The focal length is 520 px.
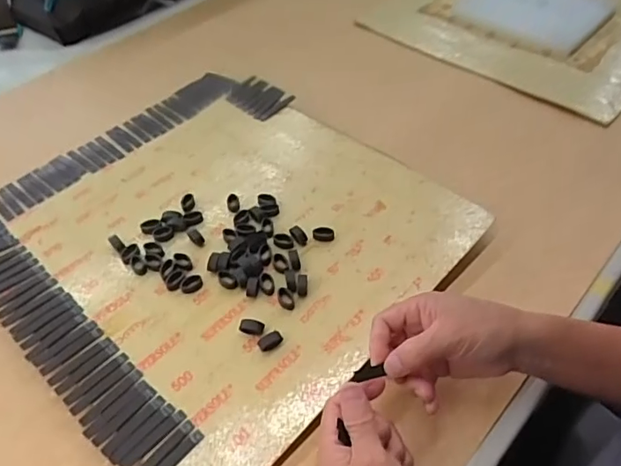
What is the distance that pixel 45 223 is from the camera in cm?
58.6

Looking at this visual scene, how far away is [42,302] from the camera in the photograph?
0.514 m

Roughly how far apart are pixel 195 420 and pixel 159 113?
0.439 m

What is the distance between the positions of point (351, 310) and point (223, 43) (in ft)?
2.113

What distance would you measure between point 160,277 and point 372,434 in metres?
0.268

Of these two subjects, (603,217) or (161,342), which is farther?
(603,217)

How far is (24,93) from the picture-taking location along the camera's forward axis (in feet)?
2.799

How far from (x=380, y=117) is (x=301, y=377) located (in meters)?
0.444

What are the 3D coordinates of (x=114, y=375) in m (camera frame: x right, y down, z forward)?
(-0.171, 0.124, 0.459)

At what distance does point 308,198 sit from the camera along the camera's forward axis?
0.593 m

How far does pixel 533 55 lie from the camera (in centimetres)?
79.2

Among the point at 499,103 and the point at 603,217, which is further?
the point at 499,103

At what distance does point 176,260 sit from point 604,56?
2.278 feet

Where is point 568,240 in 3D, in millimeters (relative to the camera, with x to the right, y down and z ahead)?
(278, 8, 558)

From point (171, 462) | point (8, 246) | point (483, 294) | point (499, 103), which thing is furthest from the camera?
point (499, 103)

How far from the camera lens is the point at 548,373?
41.1 cm

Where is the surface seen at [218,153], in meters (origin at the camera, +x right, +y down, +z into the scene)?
(-0.115, -0.099, 0.658)

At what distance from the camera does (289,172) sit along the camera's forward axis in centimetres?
62.4

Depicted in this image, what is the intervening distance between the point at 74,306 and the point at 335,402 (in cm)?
27.7

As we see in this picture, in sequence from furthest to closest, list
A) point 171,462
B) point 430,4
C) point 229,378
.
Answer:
point 430,4 → point 229,378 → point 171,462

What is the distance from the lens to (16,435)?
1.495 ft

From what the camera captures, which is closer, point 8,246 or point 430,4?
point 8,246

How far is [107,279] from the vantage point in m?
0.530
